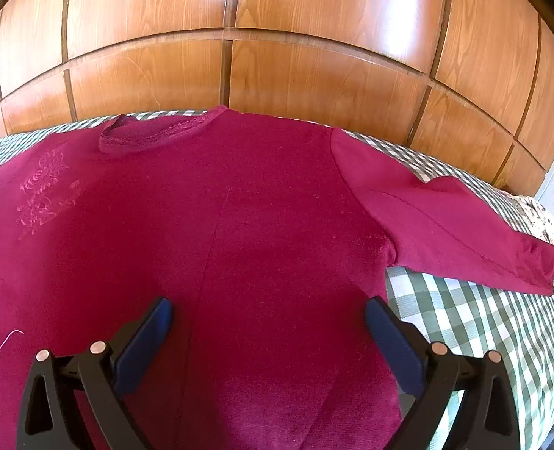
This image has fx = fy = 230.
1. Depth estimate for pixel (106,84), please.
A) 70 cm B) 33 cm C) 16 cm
B) 33 cm
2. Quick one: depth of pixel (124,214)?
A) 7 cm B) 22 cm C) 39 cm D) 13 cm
D) 13 cm
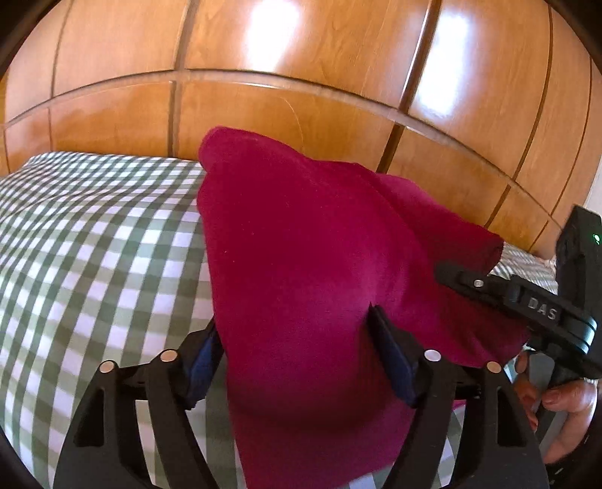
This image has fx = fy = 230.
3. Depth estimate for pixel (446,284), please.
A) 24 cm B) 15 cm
B) 15 cm
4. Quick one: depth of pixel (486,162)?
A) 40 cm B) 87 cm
A) 40 cm
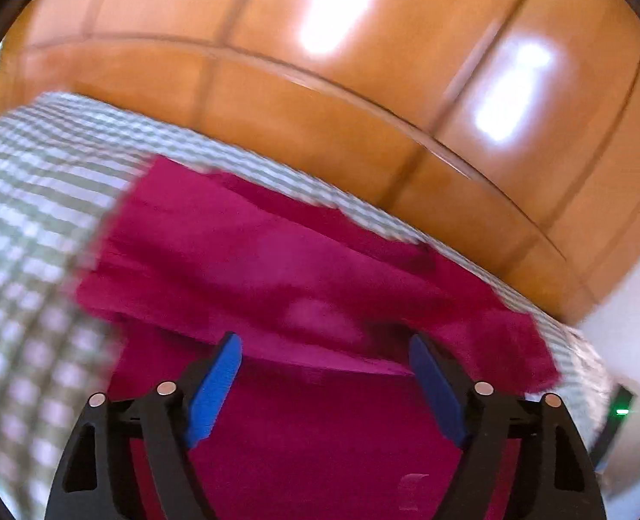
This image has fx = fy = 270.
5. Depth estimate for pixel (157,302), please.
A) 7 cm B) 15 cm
B) 15 cm
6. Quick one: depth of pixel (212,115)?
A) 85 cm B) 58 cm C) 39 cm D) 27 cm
C) 39 cm
